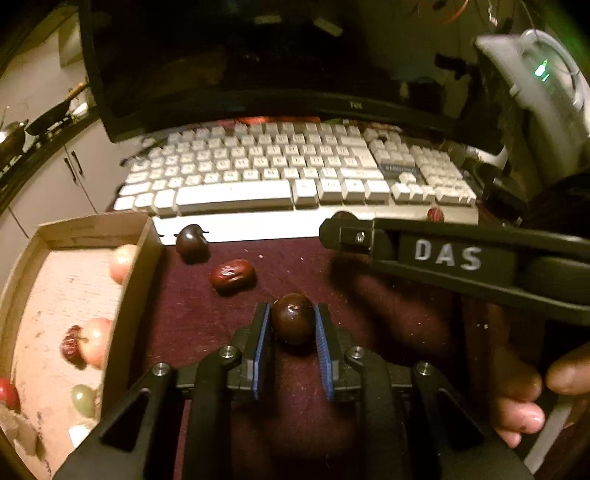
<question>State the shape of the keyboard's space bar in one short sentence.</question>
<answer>The space bar is a long, narrow rectangle.</answer>
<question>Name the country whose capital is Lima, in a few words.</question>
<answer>Peru</answer>
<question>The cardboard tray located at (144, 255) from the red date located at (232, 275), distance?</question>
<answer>68 millimeters</answer>
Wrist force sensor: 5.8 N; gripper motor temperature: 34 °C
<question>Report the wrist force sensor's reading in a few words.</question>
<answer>5.8 N</answer>
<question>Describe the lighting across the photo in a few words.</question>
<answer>Uneven, with dim, shadowy areas</answer>
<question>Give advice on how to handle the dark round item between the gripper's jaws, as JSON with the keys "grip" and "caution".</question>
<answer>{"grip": "close both jaws gently and evenly around its sides", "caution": "avoid squeezing hard, as it may bruise or roll away"}</answer>
